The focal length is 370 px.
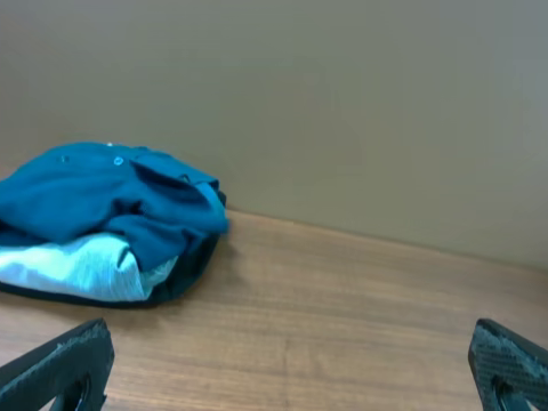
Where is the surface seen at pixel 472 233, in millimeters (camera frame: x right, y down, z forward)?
(383, 54, 693)

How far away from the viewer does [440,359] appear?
1.438ft

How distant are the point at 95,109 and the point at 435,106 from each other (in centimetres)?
52.9

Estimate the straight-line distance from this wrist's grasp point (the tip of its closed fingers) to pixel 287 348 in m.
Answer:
0.330

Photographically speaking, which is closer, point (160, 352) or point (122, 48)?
point (160, 352)

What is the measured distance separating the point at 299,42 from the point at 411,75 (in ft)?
0.583

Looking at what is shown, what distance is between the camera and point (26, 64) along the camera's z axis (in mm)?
546

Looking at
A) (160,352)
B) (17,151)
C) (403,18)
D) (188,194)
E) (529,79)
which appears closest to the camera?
(160,352)

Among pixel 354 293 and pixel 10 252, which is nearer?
pixel 10 252

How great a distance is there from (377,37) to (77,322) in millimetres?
518

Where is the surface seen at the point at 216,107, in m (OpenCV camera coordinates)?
(-0.088, -0.150, 0.576)

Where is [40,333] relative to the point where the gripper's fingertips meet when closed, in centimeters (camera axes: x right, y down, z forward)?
(-21.9, 8.5, 25.5)

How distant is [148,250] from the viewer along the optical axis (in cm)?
37.6

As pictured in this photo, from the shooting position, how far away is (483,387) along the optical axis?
86mm

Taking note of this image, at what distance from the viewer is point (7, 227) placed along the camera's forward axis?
1.233 ft

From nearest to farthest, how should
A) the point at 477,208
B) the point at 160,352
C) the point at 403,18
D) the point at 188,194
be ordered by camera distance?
the point at 160,352 < the point at 188,194 < the point at 403,18 < the point at 477,208

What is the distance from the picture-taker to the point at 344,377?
383mm

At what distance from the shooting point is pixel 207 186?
502 mm

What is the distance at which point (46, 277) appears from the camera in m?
0.353

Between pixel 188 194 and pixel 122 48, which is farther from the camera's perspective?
pixel 122 48

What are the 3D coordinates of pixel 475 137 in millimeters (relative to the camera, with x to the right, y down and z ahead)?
(338, -114, 601)

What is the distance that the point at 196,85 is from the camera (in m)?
0.560

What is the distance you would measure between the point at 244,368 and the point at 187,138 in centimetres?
37.0

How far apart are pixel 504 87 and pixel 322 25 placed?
30.4cm

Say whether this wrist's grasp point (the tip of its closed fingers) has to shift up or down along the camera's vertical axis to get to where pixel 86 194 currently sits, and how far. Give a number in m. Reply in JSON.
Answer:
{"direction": "up", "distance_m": 0.045}

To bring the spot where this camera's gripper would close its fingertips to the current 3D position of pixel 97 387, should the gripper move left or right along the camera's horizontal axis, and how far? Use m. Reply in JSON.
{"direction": "left", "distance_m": 0.047}

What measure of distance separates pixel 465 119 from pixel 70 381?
0.643m
